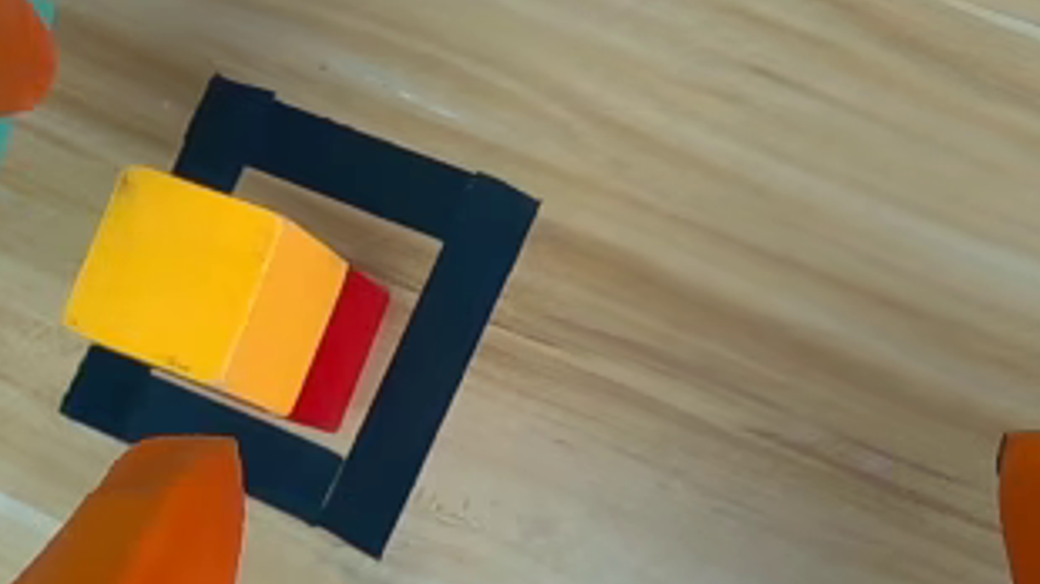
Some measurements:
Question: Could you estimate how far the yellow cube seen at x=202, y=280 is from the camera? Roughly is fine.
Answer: 270mm

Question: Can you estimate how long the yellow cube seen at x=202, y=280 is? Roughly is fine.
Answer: 52mm

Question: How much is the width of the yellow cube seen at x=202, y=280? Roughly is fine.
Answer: 37mm

